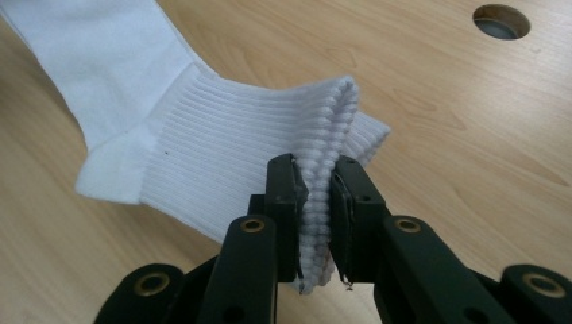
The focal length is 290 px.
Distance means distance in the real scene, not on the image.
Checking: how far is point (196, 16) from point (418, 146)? about 241 millimetres
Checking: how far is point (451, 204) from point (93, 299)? about 232 millimetres
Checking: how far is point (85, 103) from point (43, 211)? about 92 millimetres
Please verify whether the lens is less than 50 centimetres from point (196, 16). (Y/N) Y
